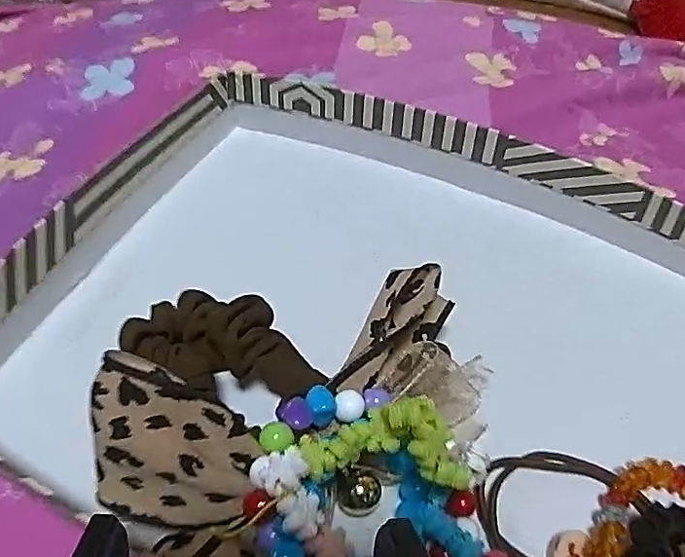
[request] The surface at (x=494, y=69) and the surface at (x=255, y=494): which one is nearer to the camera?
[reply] The surface at (x=255, y=494)
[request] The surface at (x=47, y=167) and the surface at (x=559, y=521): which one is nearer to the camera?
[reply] The surface at (x=559, y=521)
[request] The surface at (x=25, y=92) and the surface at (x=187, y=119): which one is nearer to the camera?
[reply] The surface at (x=187, y=119)
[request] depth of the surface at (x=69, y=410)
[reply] ~7.6 inches
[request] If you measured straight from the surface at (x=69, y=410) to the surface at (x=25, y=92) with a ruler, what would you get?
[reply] ~11.8 inches
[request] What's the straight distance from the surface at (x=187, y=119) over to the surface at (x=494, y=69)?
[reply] ~8.9 inches
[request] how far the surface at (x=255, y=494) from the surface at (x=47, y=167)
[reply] ~9.8 inches
